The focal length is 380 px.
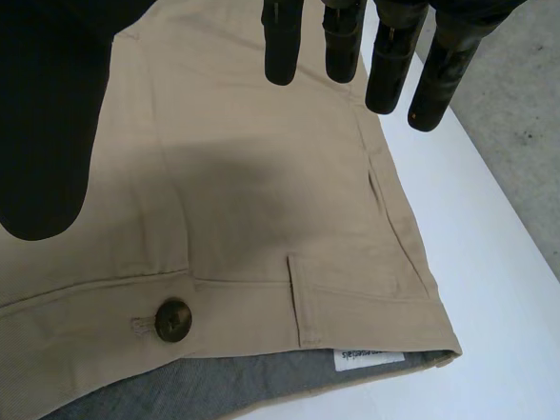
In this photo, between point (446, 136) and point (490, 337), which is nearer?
point (490, 337)

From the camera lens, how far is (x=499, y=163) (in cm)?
66.1

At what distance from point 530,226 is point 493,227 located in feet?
0.466

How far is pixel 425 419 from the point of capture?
27.3 centimetres

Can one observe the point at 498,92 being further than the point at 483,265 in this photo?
Yes

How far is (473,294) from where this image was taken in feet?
1.341

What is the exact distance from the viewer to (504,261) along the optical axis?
51.4 cm

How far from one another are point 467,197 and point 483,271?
0.139 metres

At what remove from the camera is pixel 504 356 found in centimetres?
38.3

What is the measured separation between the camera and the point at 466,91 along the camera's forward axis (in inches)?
26.71

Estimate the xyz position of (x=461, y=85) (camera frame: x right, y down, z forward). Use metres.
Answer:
(0.326, -0.224, 0.682)

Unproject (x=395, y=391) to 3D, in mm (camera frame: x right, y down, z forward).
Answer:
(82, 130, 268)

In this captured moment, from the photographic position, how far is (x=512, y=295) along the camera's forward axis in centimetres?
47.4

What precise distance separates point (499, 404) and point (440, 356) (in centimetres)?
8.6

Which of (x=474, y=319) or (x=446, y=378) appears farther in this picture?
(x=474, y=319)

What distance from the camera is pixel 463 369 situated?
330 millimetres

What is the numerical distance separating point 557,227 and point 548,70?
24.9 centimetres
